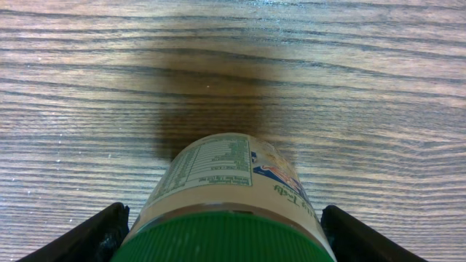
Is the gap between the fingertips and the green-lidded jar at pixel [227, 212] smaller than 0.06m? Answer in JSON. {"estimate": true}
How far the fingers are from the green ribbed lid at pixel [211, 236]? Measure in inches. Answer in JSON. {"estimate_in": 1.6}
